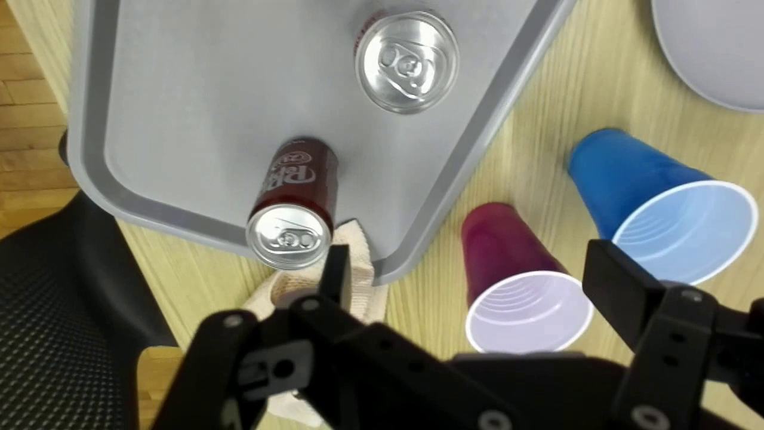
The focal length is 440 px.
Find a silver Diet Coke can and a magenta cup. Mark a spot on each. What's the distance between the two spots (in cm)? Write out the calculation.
Silver Diet Coke can: at (404, 49), depth ≈ 22.2 cm
Magenta cup: at (532, 309), depth ≈ 36.7 cm
Difference in the image plane ≈ 20.1 cm
Depth difference = 36.7 − 22.2 = 14.5 cm
Total distance = √(difference in the image plane² + depth difference²) = √(20.1² + 14.5²) = 24.8 cm
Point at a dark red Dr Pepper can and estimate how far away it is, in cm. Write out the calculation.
Location: (290, 226)
Opposite edges: (259, 196), (334, 211)
Span in pixels = √((334 − 259)² + (211 − 196)²) = 76 px
True span ≈ 4.9 cm
Depth = focal length × true span ÷ span in pixels = 440 × 4.9 ÷ 76 = 28.4 cm
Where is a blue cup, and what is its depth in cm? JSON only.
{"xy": [677, 217], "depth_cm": 33.3}
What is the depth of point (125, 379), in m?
0.76
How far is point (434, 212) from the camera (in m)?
0.39
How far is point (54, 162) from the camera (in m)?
1.15
